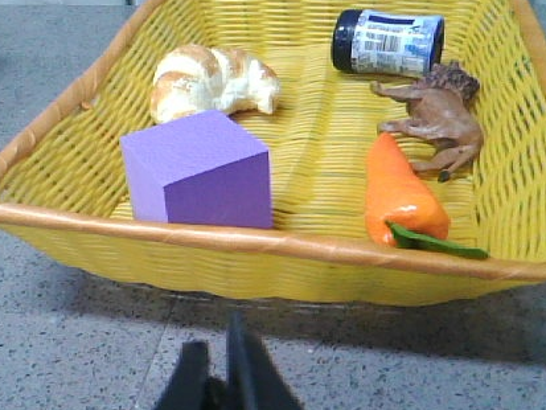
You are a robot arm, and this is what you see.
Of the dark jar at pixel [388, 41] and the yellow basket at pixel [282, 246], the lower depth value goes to the yellow basket.
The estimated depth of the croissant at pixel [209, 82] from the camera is 0.459 m.
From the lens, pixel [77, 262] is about 0.325 m away.
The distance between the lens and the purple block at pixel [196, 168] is 0.316 m.
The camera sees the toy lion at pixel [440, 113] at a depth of 0.436 m.
